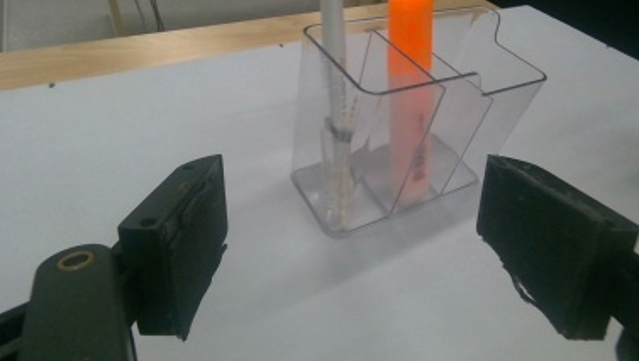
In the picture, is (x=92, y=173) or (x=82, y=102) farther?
(x=82, y=102)

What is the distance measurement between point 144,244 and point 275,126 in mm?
223

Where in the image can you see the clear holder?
(414,139)

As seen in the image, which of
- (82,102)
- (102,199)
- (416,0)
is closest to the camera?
(416,0)

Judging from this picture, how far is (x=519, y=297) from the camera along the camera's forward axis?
207 mm

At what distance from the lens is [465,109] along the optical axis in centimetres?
18.4

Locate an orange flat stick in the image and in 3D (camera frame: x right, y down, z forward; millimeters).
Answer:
[412, 94], at (39, -37, 156)

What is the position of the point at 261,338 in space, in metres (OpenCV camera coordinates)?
(-0.027, 0.074, 0.174)

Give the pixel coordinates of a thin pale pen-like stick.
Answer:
(334, 97)

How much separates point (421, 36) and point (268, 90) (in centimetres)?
15.2

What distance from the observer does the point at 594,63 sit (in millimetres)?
442

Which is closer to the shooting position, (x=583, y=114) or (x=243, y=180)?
(x=243, y=180)

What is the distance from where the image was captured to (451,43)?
0.768 feet

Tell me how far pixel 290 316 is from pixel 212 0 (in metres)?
2.227

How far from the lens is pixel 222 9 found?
1971mm

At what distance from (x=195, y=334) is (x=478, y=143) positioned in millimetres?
185

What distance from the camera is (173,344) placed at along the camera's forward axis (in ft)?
0.546

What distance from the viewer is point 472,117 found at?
0.192 m

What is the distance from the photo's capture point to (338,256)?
0.210 metres

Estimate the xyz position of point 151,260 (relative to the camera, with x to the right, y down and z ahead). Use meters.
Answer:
(-0.030, 0.014, 0.066)
